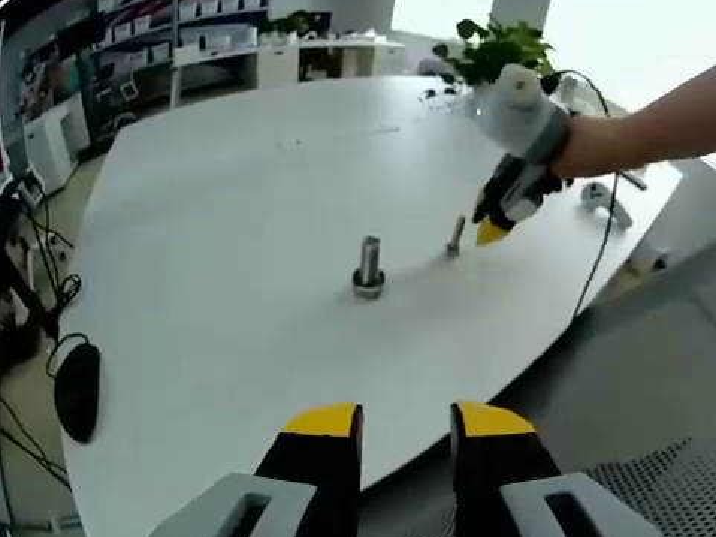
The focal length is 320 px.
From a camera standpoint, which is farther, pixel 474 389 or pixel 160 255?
pixel 160 255

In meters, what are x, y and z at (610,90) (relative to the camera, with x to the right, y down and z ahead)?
(1.966, -1.461, 1.631)

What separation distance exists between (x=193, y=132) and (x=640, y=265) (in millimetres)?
2405

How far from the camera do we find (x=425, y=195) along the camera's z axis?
488 millimetres

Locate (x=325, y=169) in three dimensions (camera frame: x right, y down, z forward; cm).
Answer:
(-6.0, -17.1, 53.5)

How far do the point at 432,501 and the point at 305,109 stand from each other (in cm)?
88.6

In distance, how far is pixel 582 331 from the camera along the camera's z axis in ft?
0.990

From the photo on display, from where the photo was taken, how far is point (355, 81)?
3.580ft

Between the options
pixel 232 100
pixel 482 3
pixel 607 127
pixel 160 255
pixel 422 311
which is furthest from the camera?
pixel 482 3

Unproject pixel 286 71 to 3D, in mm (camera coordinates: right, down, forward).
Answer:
(-704, -1747, 2400)

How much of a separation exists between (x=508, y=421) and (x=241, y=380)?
24.2 cm

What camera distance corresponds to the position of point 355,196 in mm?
474

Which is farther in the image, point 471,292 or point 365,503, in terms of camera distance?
point 471,292

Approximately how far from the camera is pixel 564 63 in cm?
186.7

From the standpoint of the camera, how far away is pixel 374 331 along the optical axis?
0.308m

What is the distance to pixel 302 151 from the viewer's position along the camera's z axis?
1.931 ft

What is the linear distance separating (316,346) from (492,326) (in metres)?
0.184

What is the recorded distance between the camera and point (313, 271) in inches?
14.26

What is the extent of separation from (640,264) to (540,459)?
2268mm

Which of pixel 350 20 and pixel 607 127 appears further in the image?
pixel 350 20

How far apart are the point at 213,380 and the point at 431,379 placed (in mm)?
203

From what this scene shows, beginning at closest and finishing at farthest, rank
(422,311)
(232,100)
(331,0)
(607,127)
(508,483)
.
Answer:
(508,483) → (607,127) → (422,311) → (232,100) → (331,0)

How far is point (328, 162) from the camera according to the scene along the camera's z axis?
556 millimetres
